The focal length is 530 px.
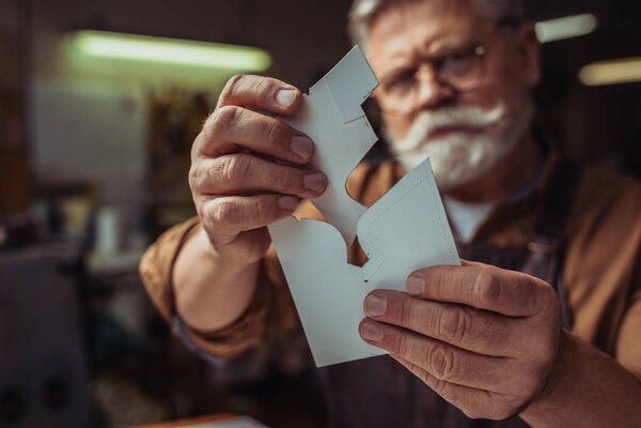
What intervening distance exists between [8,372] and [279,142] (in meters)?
1.41

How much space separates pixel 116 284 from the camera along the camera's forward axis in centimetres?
239

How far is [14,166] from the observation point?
2521mm

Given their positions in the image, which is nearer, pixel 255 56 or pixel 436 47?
pixel 436 47

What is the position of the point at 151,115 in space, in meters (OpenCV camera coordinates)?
(-0.97, -0.56, 3.02)

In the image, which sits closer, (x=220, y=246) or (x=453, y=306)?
(x=453, y=306)

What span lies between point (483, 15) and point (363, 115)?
0.49m

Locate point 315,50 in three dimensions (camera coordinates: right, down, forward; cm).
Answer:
(-3, -103, 335)

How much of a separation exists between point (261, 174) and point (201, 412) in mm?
2360

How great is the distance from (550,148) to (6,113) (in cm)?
250

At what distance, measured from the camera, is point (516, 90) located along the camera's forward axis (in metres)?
0.85

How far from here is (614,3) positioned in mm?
3119

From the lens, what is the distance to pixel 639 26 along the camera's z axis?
9.83ft

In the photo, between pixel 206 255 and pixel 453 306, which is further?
pixel 206 255

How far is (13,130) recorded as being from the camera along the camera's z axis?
253 centimetres

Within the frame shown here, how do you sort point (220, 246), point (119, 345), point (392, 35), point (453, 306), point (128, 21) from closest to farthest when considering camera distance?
1. point (453, 306)
2. point (220, 246)
3. point (392, 35)
4. point (119, 345)
5. point (128, 21)

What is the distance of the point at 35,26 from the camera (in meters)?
2.63

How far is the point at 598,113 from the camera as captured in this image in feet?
11.6

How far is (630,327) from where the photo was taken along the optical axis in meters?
0.69

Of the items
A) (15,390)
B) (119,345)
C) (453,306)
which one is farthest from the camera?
(119,345)

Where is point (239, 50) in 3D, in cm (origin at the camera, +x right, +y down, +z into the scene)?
(-38, -78, 252)

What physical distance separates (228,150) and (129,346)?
7.31ft

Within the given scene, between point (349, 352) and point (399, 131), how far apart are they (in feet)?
1.15
